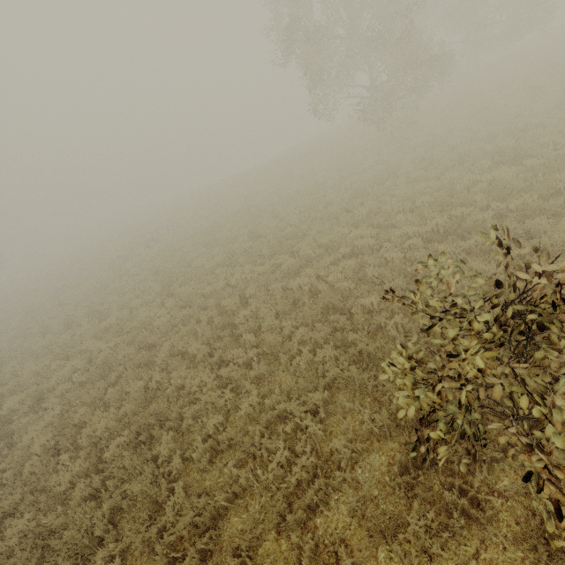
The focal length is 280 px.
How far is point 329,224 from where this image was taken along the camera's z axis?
11914 mm

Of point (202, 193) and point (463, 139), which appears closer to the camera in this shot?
point (463, 139)

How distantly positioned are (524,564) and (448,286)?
3.05 metres

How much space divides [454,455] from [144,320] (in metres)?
10.8

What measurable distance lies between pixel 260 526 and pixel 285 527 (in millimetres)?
361

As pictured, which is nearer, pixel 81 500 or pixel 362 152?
pixel 81 500

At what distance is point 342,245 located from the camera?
9.92m

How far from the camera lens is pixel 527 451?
224 centimetres

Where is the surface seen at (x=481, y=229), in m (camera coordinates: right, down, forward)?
(4.96, -1.31, 7.04)

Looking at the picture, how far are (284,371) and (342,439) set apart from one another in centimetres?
240

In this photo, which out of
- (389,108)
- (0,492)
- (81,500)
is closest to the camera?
(81,500)

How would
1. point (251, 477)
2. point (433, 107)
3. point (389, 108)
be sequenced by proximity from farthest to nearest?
point (433, 107), point (389, 108), point (251, 477)

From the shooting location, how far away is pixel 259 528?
3.86 metres

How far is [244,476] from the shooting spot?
4691mm

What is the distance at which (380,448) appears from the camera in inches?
173

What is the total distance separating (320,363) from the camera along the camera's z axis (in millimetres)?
5988

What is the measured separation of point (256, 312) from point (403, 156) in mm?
12555

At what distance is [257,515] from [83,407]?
6876 mm

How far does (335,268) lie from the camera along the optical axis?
861 cm

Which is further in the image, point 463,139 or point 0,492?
point 463,139

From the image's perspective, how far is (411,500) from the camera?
3613mm
